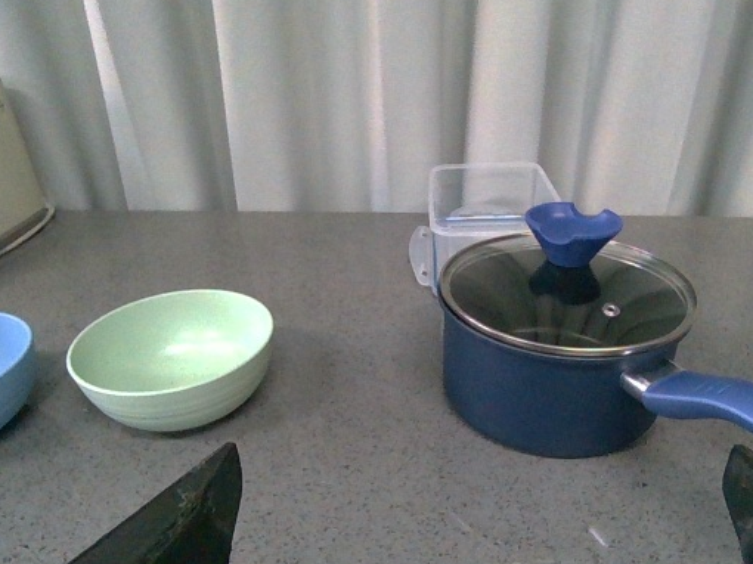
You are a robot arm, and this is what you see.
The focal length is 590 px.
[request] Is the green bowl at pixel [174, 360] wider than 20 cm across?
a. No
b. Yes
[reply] a. No
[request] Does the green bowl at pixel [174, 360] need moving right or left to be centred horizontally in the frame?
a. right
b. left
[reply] a. right
